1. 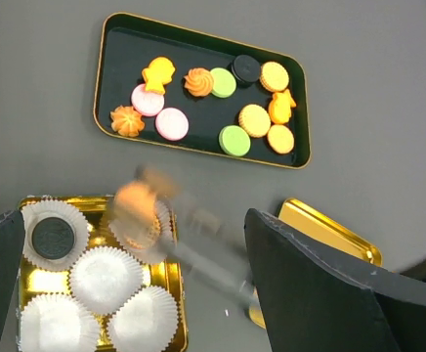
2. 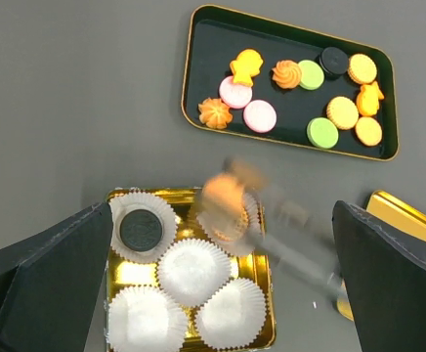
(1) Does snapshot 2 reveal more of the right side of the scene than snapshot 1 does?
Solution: No.
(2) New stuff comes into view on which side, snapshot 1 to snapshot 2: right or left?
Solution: Left.
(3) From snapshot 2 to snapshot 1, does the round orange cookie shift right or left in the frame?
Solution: Left.
